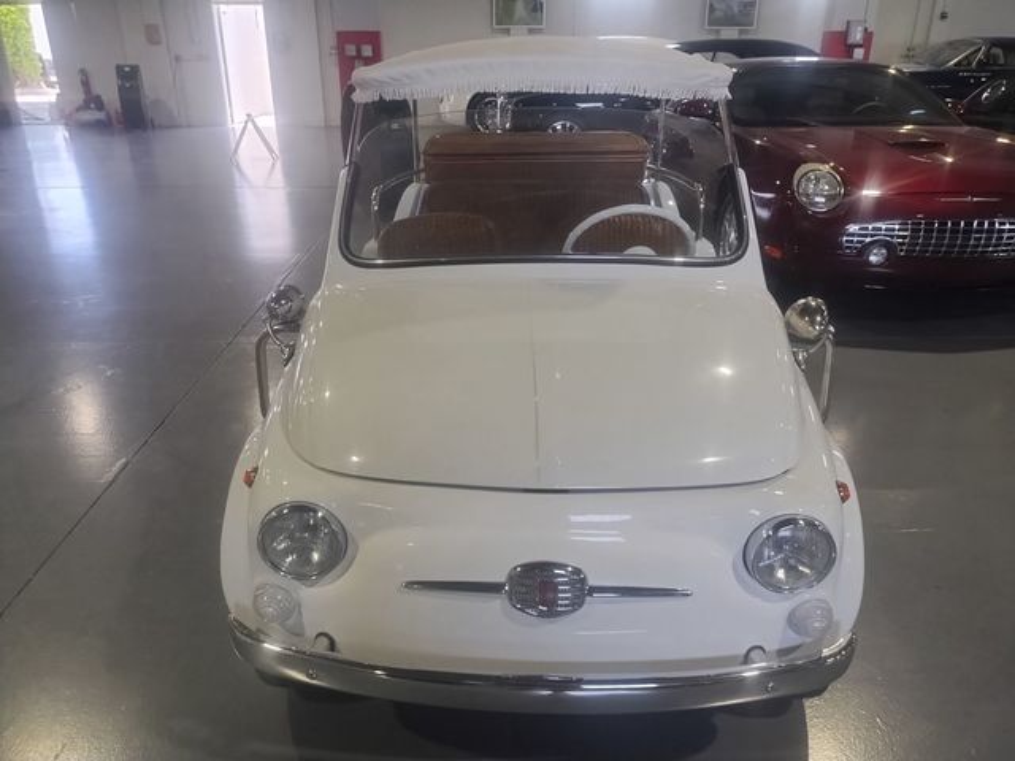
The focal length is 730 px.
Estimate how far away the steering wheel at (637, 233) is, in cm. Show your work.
Edge pixels: (566, 238), (696, 240)
Real span ≈ 39.6 cm
Span in pixels = √((696 - 566)² + (240 - 238)²) = 130 px
Depth = focal length × real span / span in pixels = 730 × 39.6 / 130 = 222.4 cm
